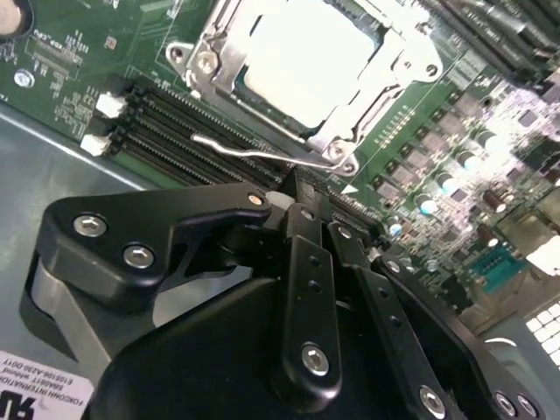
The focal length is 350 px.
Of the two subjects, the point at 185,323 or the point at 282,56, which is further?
the point at 282,56

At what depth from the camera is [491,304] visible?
0.198 metres

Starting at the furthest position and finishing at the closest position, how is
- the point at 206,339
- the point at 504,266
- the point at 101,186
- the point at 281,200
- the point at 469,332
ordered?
the point at 504,266
the point at 101,186
the point at 281,200
the point at 469,332
the point at 206,339

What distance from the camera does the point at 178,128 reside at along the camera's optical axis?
0.533 ft

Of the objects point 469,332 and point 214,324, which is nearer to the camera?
point 214,324

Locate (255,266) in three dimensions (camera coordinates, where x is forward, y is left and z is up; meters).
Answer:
(0.119, 0.008, -0.020)

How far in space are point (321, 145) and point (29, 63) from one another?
134 mm

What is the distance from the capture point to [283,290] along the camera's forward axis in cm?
8.2

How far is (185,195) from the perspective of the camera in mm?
99

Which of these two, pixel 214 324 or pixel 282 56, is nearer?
pixel 214 324

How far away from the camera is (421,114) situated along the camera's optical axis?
161mm

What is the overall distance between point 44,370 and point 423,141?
0.544ft

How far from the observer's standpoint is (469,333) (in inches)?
4.00

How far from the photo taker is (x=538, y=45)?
0.141 meters

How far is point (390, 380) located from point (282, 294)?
1.13 inches

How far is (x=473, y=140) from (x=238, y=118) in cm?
11.4

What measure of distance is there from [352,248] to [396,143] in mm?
72

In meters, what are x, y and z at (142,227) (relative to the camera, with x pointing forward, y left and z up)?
(0.080, 0.032, -0.005)

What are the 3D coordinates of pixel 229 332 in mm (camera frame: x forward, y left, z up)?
(70, 10, -25)

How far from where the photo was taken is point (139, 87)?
0.467ft

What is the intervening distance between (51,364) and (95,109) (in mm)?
99

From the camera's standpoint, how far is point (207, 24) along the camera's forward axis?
0.138 m

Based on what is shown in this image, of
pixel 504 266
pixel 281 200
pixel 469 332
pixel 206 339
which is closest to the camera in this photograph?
pixel 206 339
